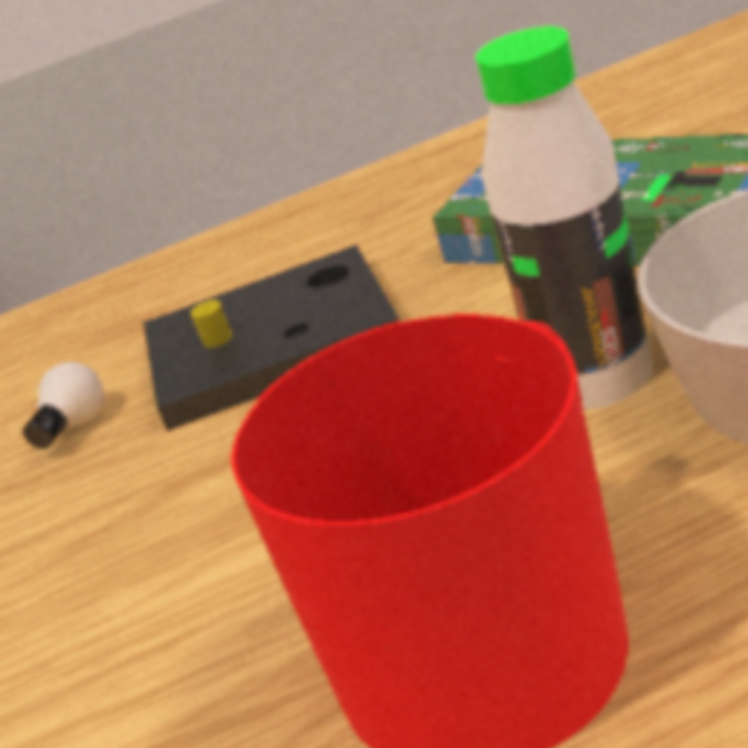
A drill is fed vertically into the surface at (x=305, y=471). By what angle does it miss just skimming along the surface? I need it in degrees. 1
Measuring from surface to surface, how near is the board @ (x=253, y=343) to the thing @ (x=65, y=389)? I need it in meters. 0.021
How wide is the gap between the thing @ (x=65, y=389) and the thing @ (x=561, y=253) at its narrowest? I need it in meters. 0.189
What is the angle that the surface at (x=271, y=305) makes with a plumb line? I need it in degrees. 90
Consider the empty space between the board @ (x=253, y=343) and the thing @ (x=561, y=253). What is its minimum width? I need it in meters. 0.069
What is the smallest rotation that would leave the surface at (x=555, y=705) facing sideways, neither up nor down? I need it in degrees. 2
